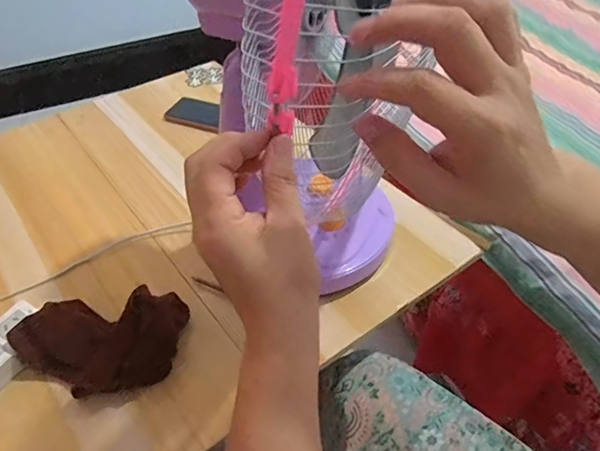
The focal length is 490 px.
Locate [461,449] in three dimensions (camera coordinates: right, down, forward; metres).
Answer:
(0.171, 0.238, 0.532)

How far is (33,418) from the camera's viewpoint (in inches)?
18.99

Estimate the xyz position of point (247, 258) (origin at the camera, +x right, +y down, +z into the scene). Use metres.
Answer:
(-0.029, 0.018, 0.269)

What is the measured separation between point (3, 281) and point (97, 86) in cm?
182.9

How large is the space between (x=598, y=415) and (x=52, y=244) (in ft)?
2.60

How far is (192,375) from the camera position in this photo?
0.52 metres

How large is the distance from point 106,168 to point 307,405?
2.037ft

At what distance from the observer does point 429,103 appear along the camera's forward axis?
0.23m

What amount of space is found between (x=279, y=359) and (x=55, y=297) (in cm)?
43.4

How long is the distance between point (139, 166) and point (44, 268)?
23.5 cm

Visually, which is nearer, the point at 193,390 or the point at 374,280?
the point at 193,390

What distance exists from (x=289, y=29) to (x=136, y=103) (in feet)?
2.46

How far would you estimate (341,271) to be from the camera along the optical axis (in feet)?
1.94

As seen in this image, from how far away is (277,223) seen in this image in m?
0.28

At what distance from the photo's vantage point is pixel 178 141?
2.739 feet

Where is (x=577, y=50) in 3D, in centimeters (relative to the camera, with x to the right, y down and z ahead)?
(61.7, -39.1, 113.8)

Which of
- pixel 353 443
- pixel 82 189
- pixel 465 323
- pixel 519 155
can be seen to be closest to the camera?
pixel 519 155

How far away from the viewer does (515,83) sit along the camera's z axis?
241 millimetres

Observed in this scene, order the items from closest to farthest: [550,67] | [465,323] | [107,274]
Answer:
[107,274] → [465,323] → [550,67]

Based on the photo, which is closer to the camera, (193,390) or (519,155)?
(519,155)

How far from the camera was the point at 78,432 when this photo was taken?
48.0cm

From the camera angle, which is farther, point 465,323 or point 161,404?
point 465,323

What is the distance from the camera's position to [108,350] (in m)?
0.49
